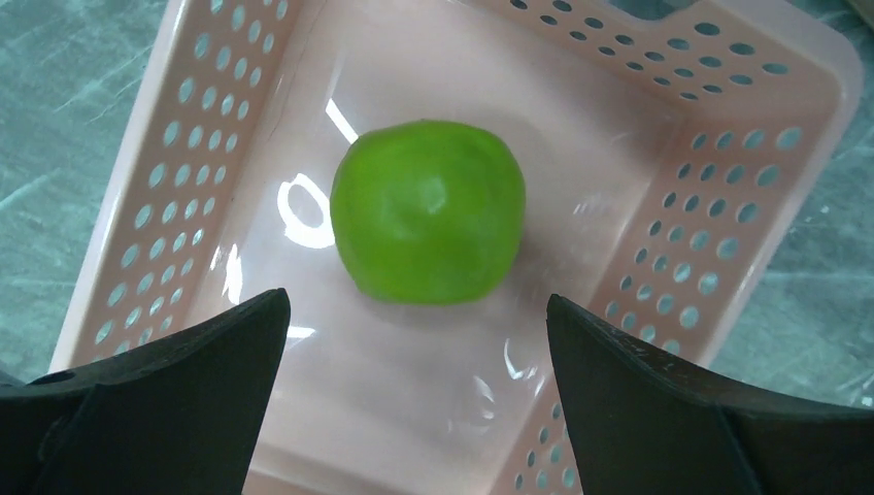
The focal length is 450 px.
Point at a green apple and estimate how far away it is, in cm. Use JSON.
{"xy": [429, 183], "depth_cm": 14.7}
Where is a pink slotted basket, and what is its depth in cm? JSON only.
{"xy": [669, 119], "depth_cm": 22.2}
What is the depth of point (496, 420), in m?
0.25
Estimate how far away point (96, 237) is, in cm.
13.9
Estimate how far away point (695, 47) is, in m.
0.16
